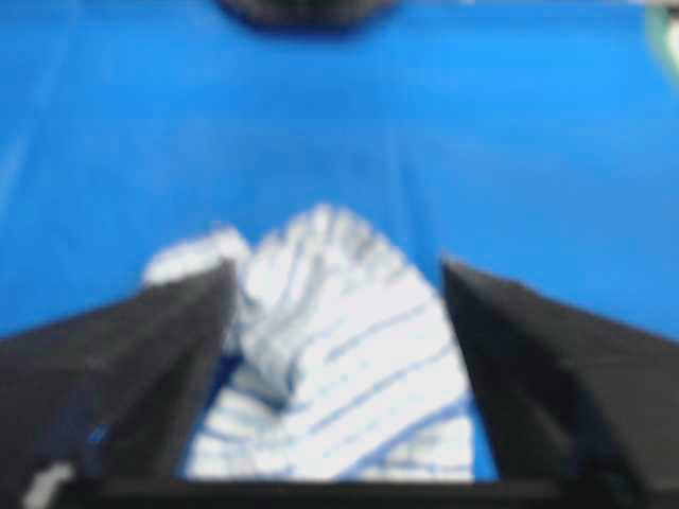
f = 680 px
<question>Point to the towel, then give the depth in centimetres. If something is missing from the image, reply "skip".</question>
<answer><341, 371>, 34.3 centimetres</answer>
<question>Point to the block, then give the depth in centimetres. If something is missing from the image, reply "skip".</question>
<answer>skip</answer>
